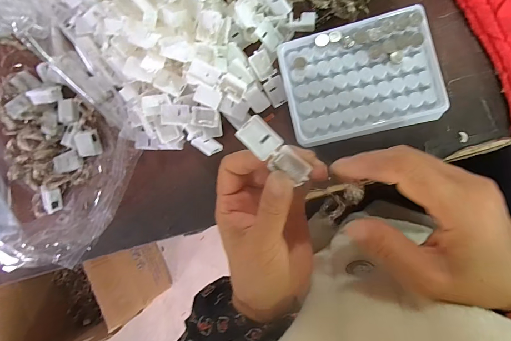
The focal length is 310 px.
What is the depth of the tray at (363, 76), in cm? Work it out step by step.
Endpoints: (286, 98), (438, 60)
Real size ~ 14.3 cm
Size in the image = sqrt((438 - 286)**2 + (98 - 60)**2) = 157 px
Depth = focal length * real size / size in the image = 310 * 14.3 / 157 = 28.2 cm
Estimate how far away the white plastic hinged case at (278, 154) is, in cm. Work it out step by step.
Endpoints: (245, 122), (306, 182)
Real size ~ 5.9 cm
Size in the image = sqrt((306 - 245)**2 + (182 - 122)**2) = 86 px
Depth = focal length * real size / size in the image = 310 * 5.9 / 86 = 21.3 cm
